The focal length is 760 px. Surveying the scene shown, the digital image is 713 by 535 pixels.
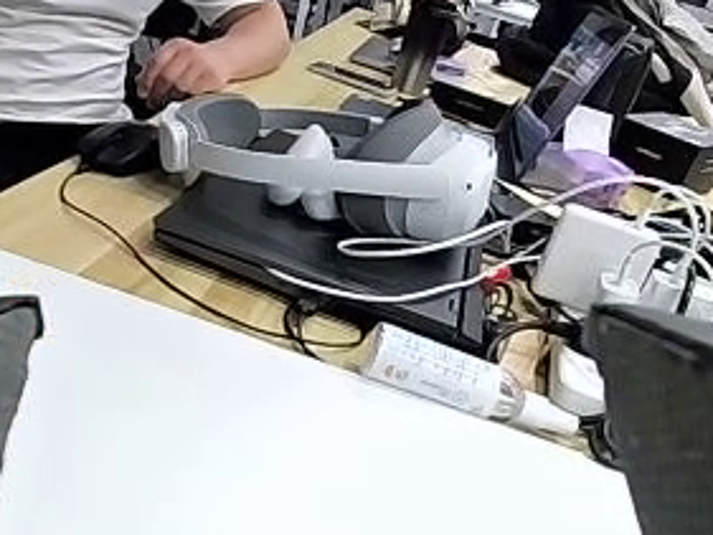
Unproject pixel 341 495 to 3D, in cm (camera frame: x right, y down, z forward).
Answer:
(-0.8, 11.7, 38.8)

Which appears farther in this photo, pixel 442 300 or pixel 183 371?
pixel 442 300

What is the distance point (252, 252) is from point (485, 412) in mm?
211

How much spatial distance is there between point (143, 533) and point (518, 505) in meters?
0.208

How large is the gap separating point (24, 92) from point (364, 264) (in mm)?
711

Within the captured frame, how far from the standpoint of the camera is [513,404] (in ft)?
1.620

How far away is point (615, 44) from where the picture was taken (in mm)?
984

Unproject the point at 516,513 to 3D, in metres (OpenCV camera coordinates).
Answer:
(0.087, 0.134, 0.418)

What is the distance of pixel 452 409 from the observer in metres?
0.491

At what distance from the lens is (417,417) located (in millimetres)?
473

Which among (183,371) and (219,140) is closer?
(183,371)

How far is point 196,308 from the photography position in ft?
1.723

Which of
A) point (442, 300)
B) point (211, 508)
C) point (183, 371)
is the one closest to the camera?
point (211, 508)

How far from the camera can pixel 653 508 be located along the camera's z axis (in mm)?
81

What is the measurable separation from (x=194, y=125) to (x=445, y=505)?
395mm

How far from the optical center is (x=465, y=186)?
0.624 m

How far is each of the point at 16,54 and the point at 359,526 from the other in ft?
3.033

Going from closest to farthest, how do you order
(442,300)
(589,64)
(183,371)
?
(183,371) → (442,300) → (589,64)

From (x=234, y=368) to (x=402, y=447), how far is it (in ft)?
0.364

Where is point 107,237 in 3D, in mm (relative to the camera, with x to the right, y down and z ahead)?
(-191, -24, 581)

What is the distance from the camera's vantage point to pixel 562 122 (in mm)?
1006

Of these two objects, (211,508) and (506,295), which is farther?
(506,295)

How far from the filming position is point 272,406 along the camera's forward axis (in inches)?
17.24
